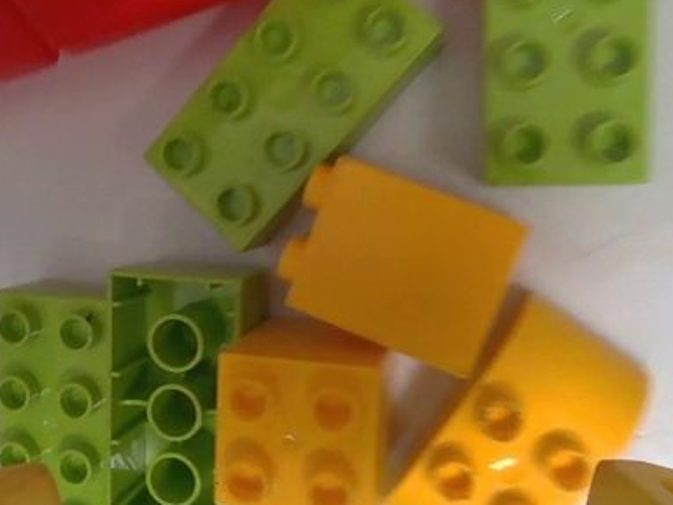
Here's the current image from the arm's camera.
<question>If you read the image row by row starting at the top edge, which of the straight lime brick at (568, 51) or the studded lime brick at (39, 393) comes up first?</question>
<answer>The straight lime brick</answer>
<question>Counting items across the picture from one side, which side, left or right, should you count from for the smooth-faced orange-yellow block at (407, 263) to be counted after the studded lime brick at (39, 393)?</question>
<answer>Left</answer>
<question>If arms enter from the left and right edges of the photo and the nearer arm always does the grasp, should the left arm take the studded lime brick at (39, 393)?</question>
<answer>Yes</answer>
